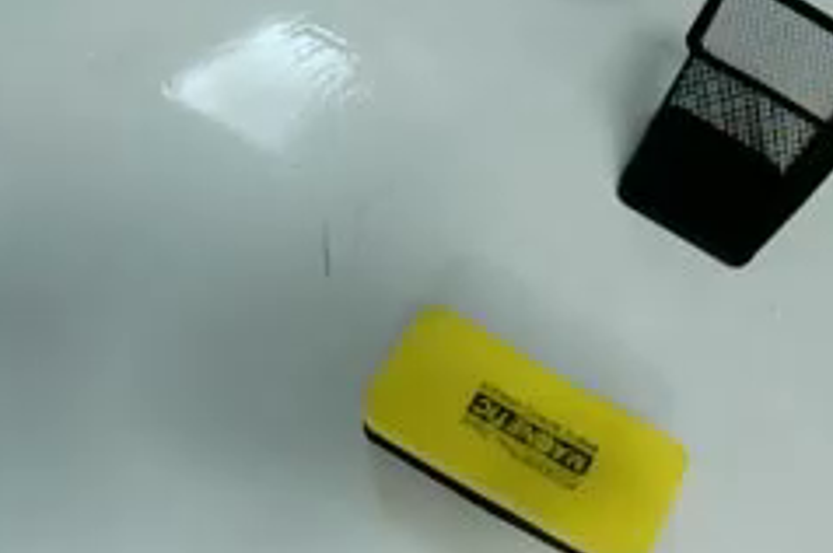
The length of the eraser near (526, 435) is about 111 millimeters.
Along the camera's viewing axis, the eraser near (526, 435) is 243 millimeters out.
